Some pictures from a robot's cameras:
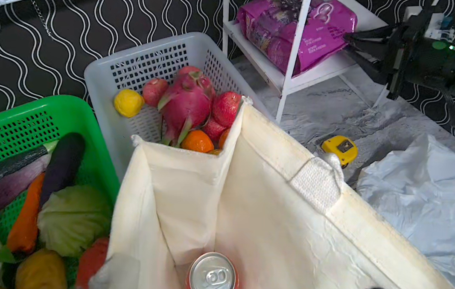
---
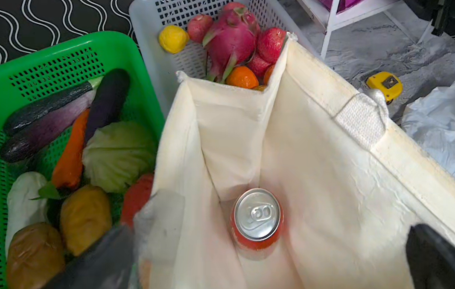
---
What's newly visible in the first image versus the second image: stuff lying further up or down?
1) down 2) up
2
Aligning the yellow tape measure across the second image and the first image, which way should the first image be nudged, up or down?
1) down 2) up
2
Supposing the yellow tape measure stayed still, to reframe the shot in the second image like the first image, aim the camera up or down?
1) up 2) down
1
